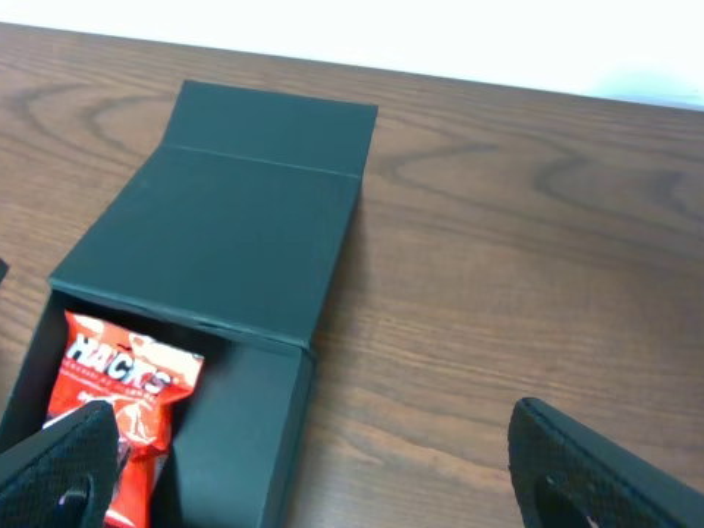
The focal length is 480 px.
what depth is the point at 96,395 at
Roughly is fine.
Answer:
Roughly 0.34 metres
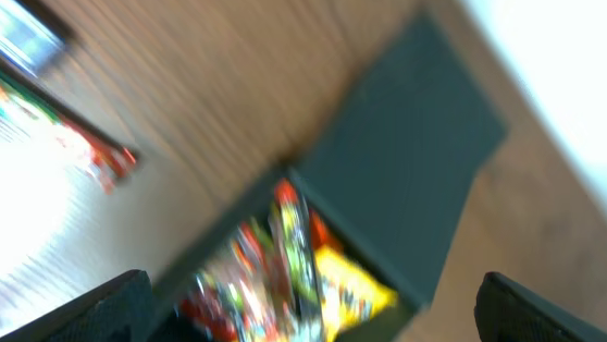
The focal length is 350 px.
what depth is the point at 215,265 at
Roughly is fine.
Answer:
Roughly 0.32 metres
